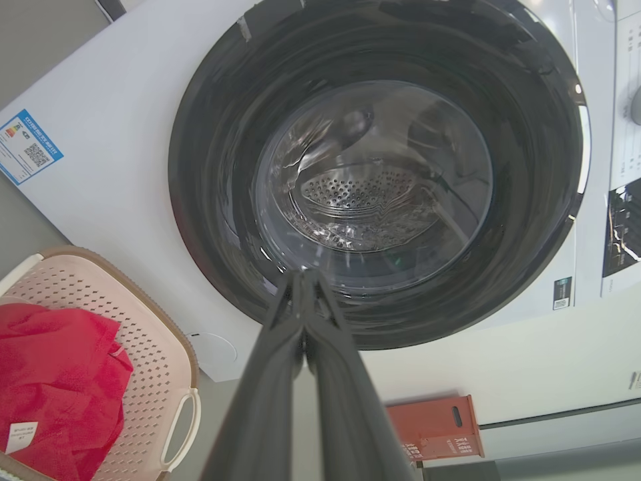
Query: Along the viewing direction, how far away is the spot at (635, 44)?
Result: Approximately 28.0 cm.
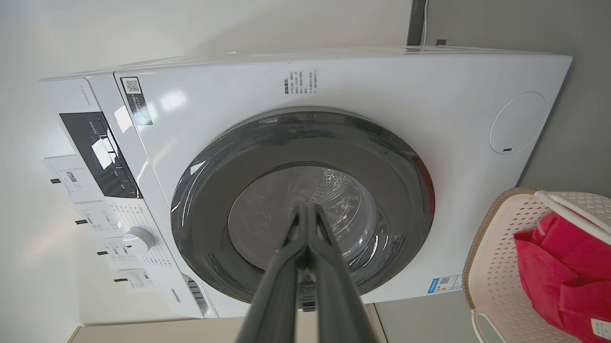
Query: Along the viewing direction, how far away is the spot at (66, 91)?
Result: Approximately 29.7 cm.
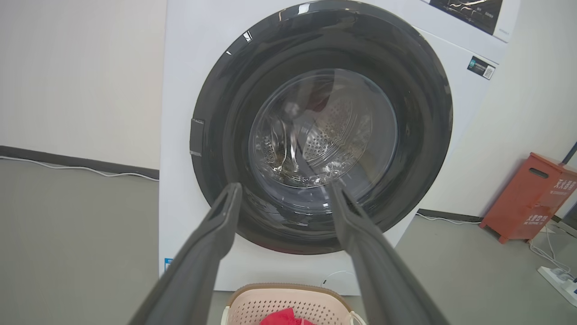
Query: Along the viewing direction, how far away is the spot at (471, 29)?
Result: Approximately 36.1 cm.
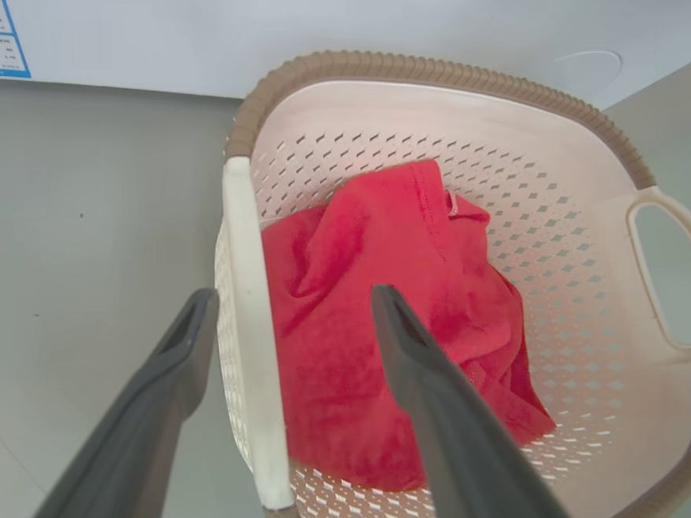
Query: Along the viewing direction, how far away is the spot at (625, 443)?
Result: Approximately 26.7 cm.
